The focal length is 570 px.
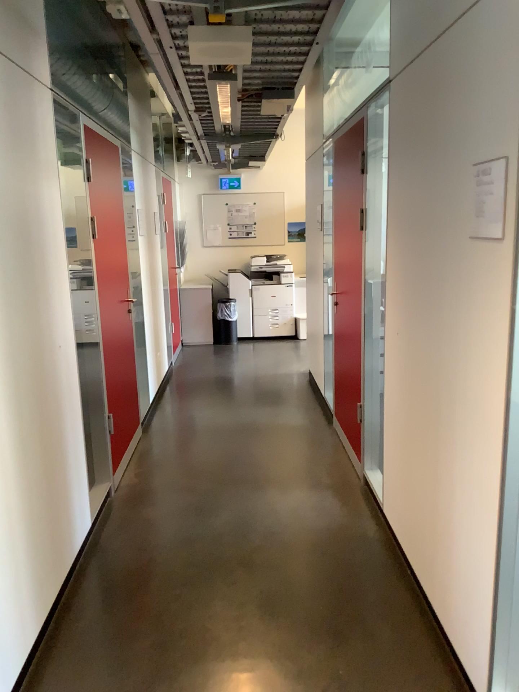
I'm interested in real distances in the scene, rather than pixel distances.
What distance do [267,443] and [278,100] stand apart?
229 cm

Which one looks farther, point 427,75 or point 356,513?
point 356,513

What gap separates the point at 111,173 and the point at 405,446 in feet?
8.06

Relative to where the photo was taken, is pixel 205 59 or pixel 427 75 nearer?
pixel 427 75

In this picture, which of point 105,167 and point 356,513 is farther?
point 105,167

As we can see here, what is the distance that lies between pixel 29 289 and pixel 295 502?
6.19 ft

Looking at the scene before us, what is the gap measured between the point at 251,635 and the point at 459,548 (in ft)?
2.91

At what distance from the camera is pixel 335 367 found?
4027 mm

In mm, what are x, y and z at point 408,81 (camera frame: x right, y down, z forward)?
(594, -1020, 2271)

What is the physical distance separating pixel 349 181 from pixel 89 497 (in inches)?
92.9

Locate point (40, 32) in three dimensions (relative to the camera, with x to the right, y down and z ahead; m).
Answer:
(-0.92, -1.29, 2.41)

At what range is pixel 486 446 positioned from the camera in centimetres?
165

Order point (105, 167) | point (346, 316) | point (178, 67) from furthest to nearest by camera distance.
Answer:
point (346, 316) > point (105, 167) > point (178, 67)

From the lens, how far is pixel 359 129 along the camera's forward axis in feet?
10.3

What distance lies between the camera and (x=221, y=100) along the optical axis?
315 cm

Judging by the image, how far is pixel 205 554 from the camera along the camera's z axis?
2.76m

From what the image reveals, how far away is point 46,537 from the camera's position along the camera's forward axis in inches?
88.3

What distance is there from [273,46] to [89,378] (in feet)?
6.22

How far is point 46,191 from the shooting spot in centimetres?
231

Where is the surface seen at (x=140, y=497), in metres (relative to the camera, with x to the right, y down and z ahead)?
(-0.69, 0.93, 3.36)

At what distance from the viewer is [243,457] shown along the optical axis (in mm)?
3898

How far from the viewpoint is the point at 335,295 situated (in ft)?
12.7

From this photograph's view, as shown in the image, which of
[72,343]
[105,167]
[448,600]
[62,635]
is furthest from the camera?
[105,167]
